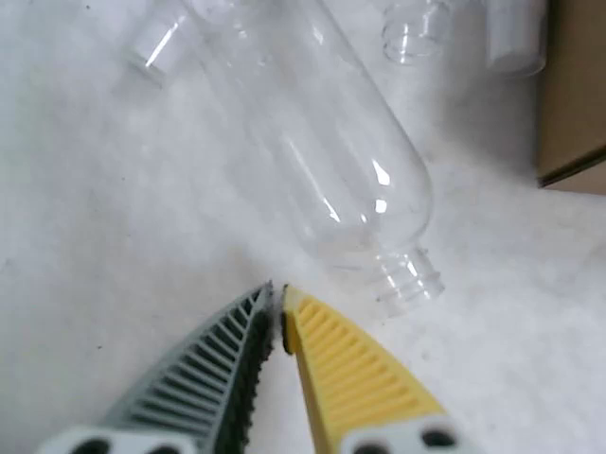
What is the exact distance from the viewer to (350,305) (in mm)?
140

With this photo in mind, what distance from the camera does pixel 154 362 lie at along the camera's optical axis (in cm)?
14.2

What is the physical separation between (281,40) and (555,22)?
9.3cm

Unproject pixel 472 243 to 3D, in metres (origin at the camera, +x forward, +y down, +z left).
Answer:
(0.141, 0.005, -0.056)

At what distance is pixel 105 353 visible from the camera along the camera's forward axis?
0.144m

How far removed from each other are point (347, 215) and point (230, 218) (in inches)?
1.59

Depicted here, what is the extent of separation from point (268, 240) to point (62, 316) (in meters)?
0.075

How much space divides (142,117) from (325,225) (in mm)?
78

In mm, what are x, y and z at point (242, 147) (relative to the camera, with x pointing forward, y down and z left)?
(153, -29, 22)

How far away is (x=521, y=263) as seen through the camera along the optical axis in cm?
13.8

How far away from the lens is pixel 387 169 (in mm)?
148

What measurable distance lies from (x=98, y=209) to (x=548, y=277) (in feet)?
0.505

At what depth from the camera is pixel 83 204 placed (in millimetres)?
153

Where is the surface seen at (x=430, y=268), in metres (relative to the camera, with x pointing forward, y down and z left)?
(0.140, 0.013, -0.042)

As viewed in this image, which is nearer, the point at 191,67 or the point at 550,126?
the point at 550,126

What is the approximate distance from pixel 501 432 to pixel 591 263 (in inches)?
2.38

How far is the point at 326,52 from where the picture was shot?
156 mm

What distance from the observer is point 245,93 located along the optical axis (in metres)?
0.156

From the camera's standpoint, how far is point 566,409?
13.0 cm

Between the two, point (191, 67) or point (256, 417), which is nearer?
point (256, 417)
